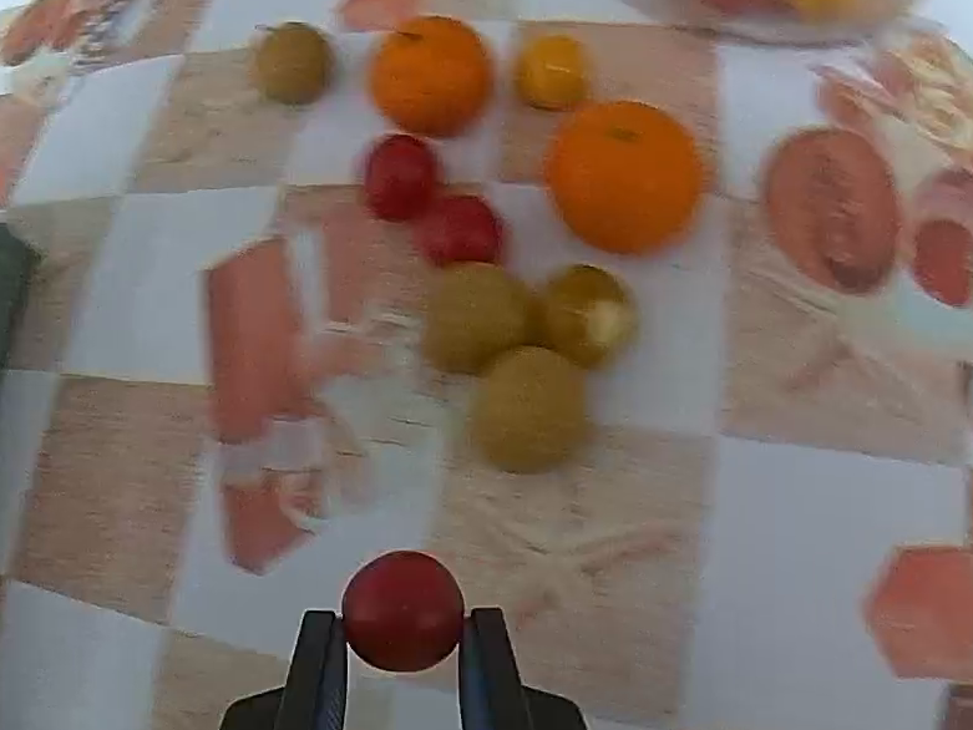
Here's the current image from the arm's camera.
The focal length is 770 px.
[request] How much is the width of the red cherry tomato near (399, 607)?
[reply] 1.9 cm
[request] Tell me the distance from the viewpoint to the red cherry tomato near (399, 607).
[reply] 11.4 cm
